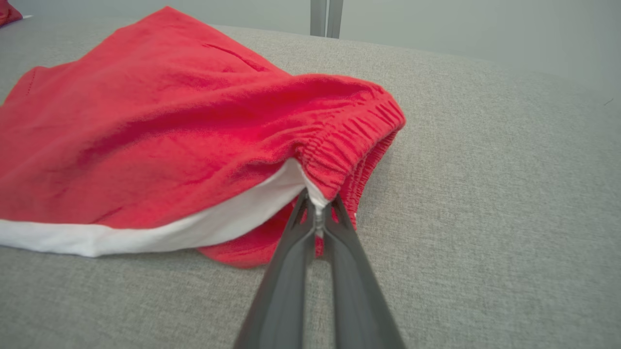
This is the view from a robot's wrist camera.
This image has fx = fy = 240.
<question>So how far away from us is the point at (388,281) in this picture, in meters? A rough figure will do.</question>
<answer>It's about 0.13 m away.</answer>
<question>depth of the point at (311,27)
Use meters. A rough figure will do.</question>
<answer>Looks like 0.59 m.</answer>
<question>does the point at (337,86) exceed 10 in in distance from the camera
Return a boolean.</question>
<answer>false</answer>
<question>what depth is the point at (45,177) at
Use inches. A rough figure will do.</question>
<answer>The point at (45,177) sits about 5 in away.</answer>
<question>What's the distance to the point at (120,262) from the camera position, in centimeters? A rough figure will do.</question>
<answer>I'd say 13 cm.</answer>
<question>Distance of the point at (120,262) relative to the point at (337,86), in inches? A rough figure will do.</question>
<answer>Best guess: 6 in.</answer>
